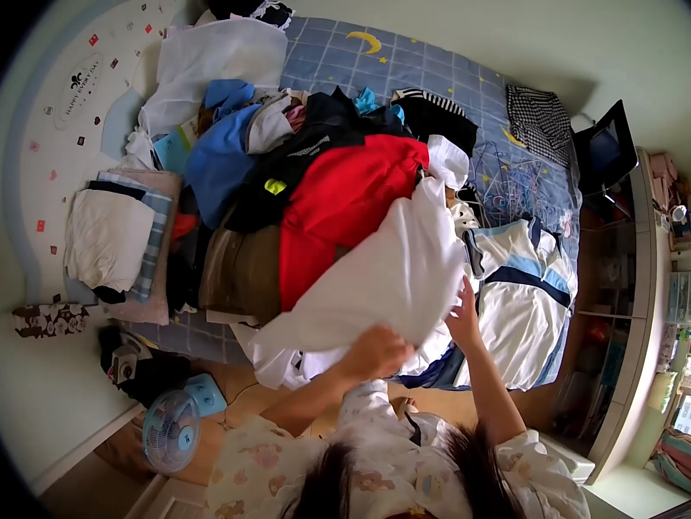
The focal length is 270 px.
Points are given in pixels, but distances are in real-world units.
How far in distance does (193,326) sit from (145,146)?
0.68 meters

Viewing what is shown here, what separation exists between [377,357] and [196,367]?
42.22 inches

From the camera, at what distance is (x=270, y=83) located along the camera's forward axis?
0.77 meters

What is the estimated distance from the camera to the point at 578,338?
4.968ft

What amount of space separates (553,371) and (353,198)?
1.26 m

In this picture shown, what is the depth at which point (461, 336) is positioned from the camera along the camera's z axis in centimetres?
44.6

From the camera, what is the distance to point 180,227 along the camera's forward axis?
0.81 m

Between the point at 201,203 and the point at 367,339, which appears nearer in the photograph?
the point at 367,339

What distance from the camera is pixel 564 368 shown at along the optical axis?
1551 millimetres

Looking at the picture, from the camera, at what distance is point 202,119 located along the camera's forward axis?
735mm

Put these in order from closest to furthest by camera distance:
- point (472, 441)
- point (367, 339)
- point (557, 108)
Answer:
point (472, 441), point (367, 339), point (557, 108)

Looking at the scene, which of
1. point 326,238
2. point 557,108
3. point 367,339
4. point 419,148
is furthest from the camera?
point 557,108

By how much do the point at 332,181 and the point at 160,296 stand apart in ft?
2.21

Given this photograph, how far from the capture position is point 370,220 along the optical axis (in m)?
0.61

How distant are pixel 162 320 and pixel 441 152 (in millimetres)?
1141

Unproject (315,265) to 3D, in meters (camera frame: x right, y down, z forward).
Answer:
(-0.066, 0.013, 0.594)

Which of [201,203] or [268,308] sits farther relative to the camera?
[201,203]

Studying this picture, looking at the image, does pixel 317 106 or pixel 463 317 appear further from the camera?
pixel 317 106

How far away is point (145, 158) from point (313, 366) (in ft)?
3.03

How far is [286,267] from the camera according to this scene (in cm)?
57.2

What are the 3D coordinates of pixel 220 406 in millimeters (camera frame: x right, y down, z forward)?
(-710, 802, 1195)

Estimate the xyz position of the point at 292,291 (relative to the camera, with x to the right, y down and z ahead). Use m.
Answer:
(-0.118, 0.070, 0.581)

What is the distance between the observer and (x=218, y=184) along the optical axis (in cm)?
67.9
